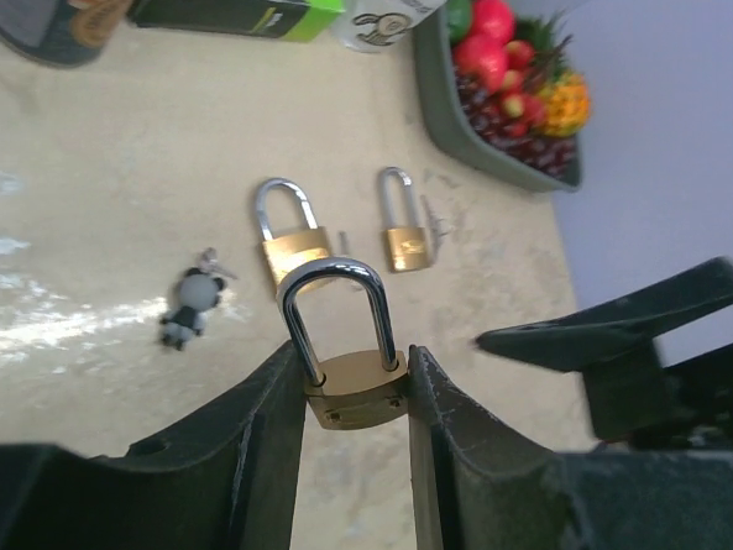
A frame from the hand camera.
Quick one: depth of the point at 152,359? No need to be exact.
13 inches.
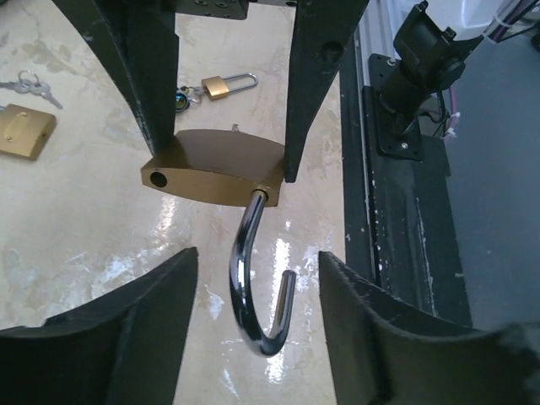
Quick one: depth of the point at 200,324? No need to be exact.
12 inches.
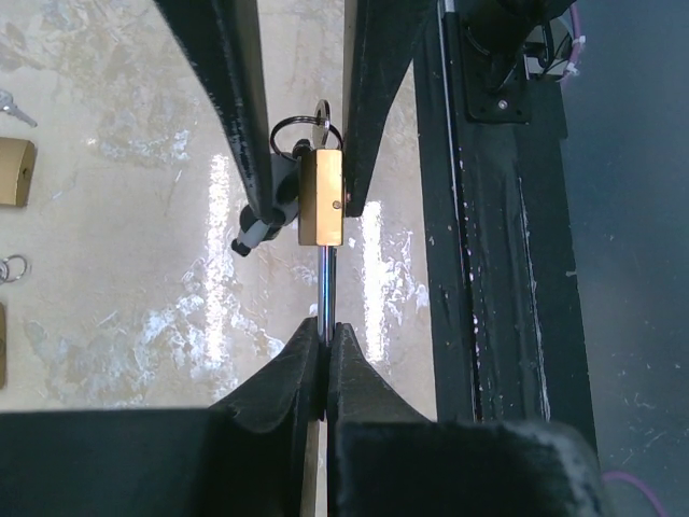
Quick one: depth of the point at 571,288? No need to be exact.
16 inches.
